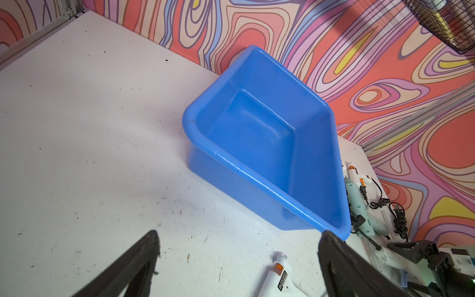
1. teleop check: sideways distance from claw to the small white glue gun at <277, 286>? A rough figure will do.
64 millimetres right
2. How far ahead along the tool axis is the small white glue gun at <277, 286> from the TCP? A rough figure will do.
81 millimetres
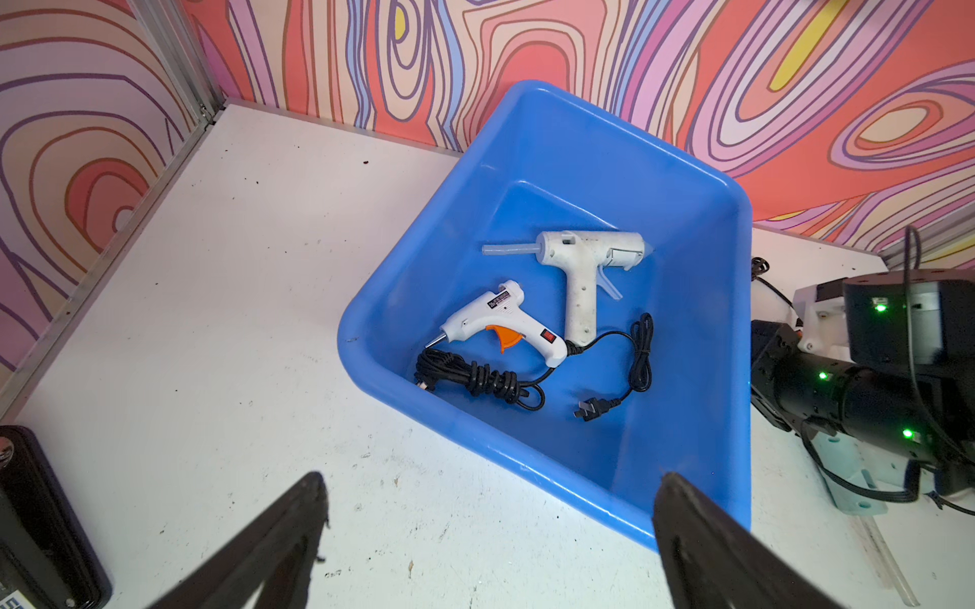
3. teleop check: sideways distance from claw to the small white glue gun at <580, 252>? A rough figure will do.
113 millimetres right
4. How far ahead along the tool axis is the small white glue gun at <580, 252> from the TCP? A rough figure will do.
340 millimetres
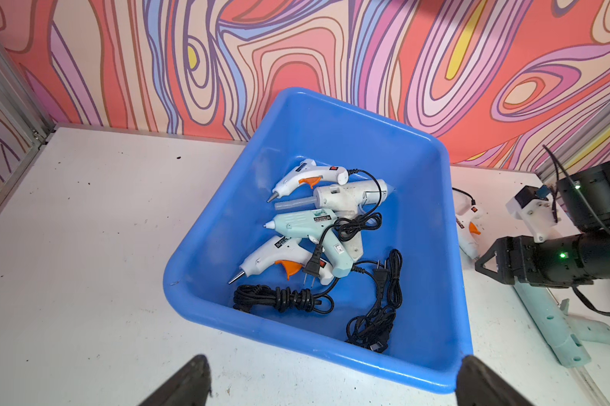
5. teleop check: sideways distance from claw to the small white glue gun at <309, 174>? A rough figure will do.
43 millimetres left
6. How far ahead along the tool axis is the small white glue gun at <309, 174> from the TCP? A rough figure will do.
400 millimetres
